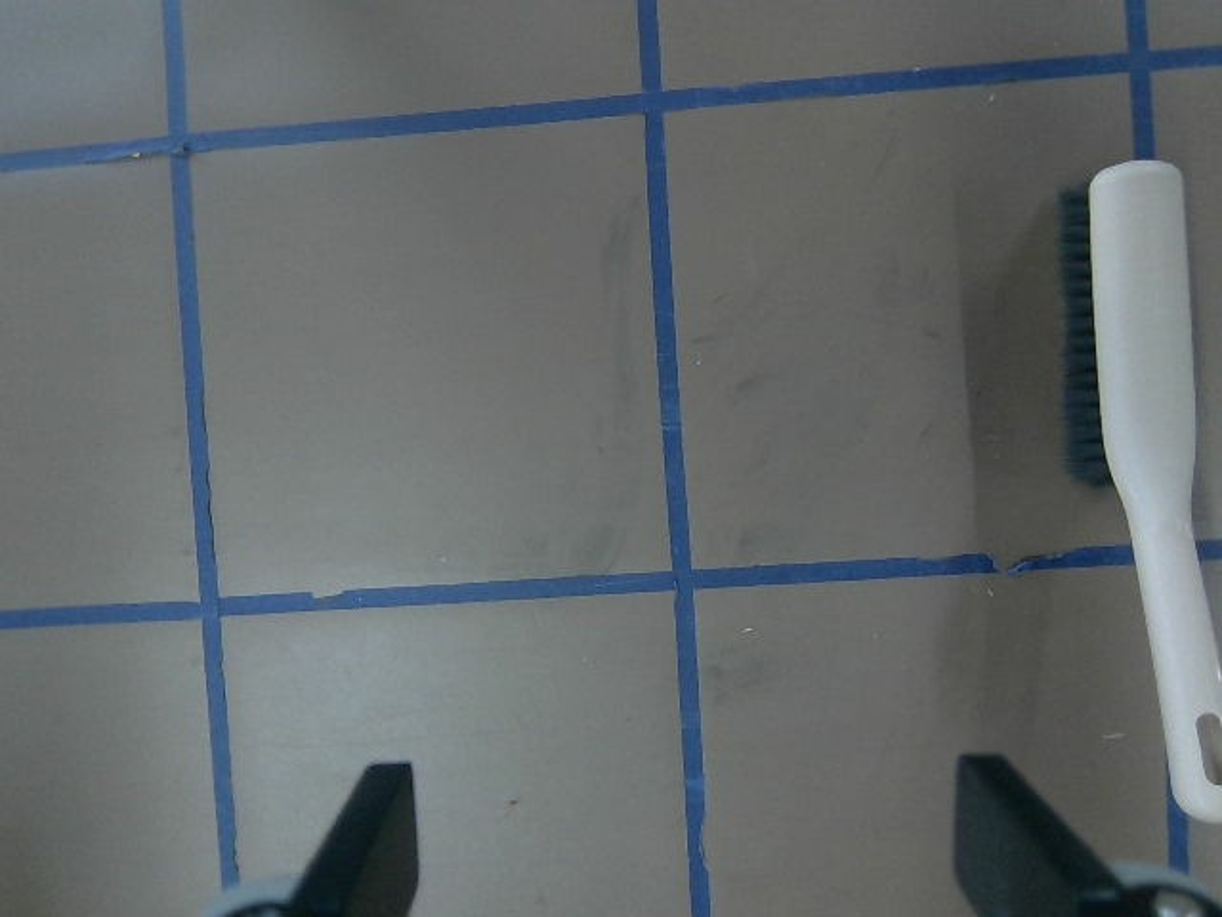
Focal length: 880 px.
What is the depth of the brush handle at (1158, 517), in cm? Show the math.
Real span ~ 26.9 cm
Endpoints: (1130, 163), (1181, 805)
Span in the image = sqrt((1181 - 1130)**2 + (805 - 163)**2) = 644 px
Depth = focal length * real span / span in the image = 880 * 26.9 / 644 = 36.8 cm
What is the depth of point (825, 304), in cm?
43.9
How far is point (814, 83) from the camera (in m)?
0.434
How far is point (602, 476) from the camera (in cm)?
44.8
